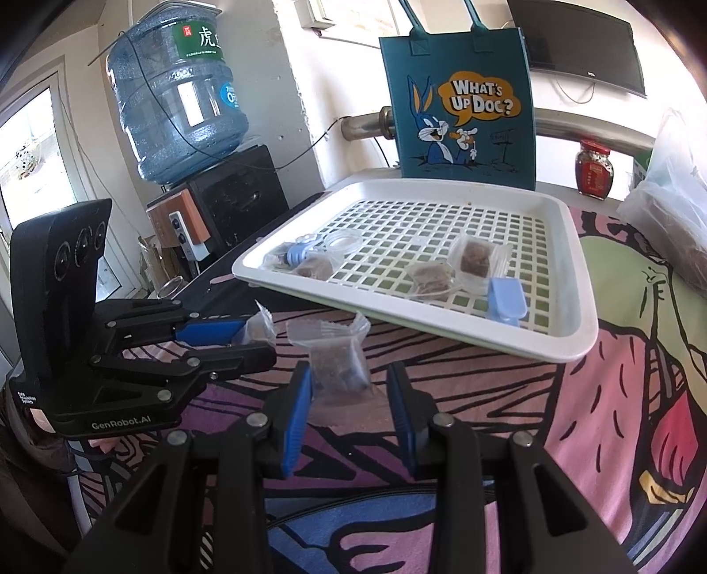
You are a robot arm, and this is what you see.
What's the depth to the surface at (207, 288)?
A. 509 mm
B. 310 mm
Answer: B.
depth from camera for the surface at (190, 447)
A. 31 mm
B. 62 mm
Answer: B.
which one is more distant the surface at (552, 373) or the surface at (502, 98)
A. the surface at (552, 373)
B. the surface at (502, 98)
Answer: B.
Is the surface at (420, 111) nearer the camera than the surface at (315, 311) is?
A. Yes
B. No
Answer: B.
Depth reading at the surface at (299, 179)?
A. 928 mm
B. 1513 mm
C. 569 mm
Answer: C.
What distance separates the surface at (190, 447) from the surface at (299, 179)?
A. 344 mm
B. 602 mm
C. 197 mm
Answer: B.
